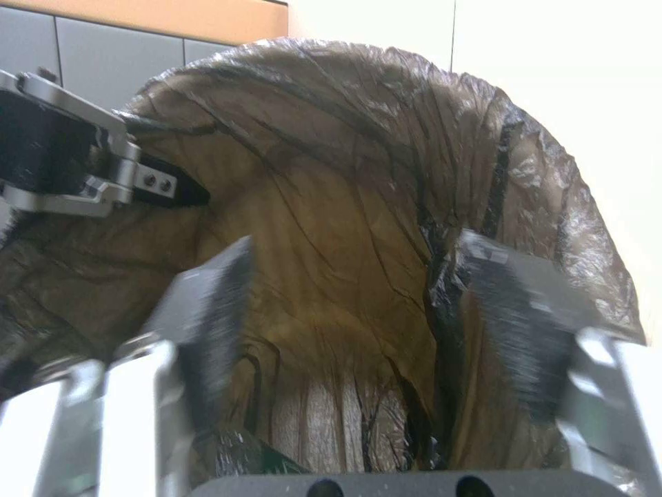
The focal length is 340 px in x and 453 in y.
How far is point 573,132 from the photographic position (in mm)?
717

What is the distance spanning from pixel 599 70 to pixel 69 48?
1635 millimetres

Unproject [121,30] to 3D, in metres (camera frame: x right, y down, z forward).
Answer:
(-0.862, -0.670, 1.360)

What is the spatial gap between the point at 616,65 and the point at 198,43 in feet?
5.380

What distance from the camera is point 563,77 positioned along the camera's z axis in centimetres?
72.7

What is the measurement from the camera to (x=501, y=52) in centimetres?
84.1

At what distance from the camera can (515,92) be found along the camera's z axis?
81.8 cm

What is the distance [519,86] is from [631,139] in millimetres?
252

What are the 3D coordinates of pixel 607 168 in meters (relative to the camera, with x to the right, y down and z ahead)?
(0.556, -0.123, 0.669)

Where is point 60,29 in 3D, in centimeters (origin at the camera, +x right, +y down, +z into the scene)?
(-97.5, -59.3, 119.5)

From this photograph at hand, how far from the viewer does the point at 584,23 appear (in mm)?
685

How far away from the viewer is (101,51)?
51.99 inches

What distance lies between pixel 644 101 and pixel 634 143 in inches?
2.20

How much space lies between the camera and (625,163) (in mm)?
645

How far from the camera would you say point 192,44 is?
1623 millimetres

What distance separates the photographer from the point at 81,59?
126.9cm
